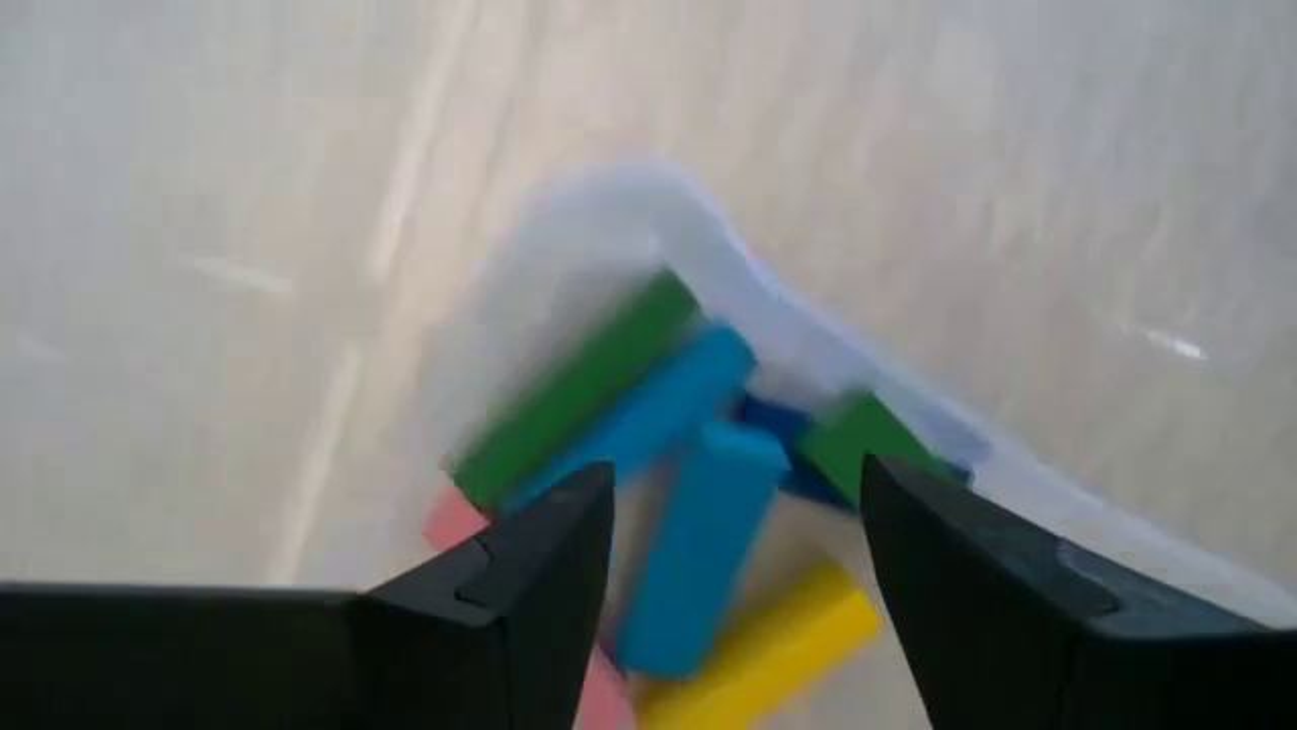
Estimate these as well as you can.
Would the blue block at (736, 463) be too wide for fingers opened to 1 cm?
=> Yep
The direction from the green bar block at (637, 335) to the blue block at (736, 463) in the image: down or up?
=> down
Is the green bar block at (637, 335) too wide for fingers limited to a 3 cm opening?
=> Nope
